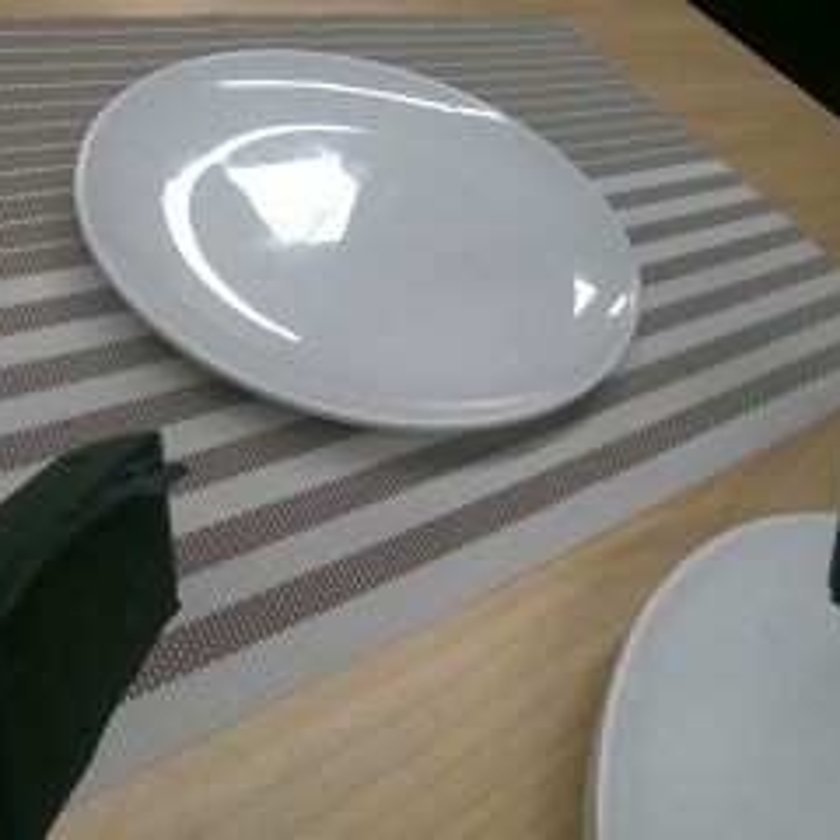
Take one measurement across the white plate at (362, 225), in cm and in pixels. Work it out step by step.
Physical size ≈ 19.4 cm
Edges: (80, 149), (632, 333)
Size in pixels = √((632 - 80)² + (333 - 149)²) = 582 px
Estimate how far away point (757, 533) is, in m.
0.214
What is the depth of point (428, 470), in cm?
22.7
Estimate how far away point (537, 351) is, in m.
0.259
